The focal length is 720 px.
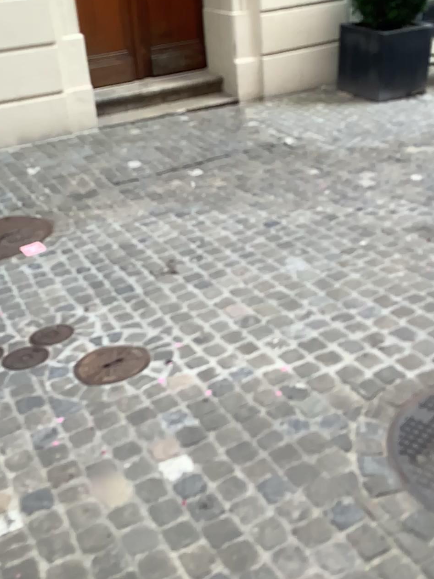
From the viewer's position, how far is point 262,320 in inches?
116

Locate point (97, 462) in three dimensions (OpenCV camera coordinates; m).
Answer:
(-0.37, 0.53, 2.27)

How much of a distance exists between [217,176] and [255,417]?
2.60 m

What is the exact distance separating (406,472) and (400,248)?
1571mm

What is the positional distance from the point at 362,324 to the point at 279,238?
989 mm

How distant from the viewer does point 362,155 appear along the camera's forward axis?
482cm

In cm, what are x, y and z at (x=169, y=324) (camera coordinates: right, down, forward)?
(-20, 14, 302)

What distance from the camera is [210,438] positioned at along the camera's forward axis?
232cm

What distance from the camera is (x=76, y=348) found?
2.94 metres

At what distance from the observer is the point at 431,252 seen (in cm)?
334

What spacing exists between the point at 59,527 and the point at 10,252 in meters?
2.24

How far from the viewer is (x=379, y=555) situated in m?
1.82

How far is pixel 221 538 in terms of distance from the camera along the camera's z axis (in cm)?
193

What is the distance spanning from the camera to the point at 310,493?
2039 millimetres

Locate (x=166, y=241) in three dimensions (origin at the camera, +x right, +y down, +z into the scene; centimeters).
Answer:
(-27, -26, 383)

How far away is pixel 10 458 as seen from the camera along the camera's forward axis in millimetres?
2341
